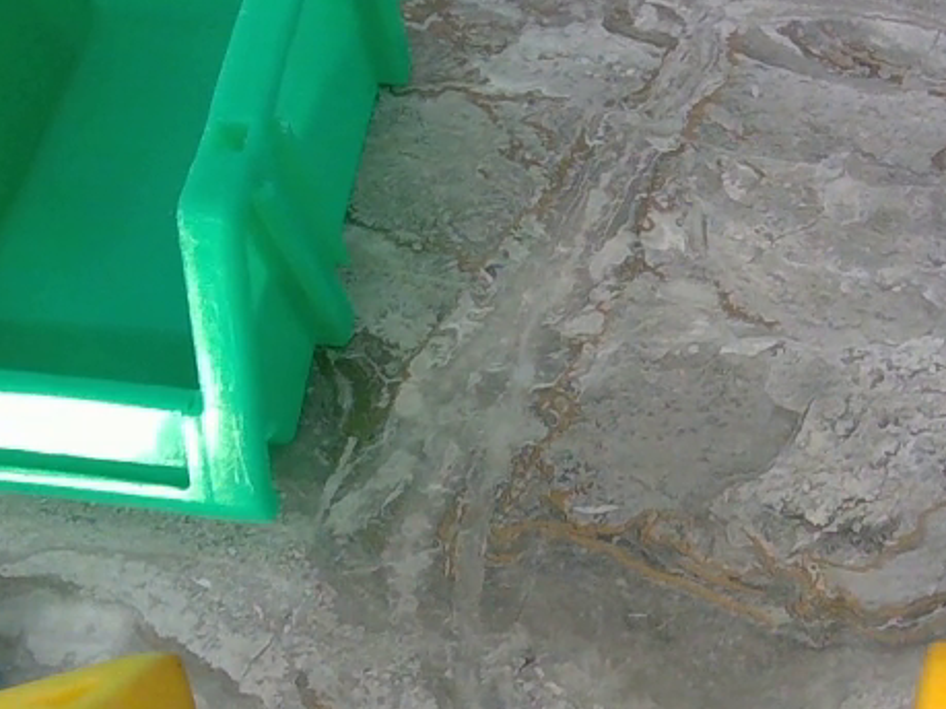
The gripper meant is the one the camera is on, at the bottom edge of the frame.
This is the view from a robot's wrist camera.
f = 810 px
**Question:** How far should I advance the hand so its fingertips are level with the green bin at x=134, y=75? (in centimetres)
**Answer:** Around 20.2 centimetres.

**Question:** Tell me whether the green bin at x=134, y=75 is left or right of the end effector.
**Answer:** Left.

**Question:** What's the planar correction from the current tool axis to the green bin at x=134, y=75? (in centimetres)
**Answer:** Left by 13.1 centimetres, up by 5.3 centimetres.

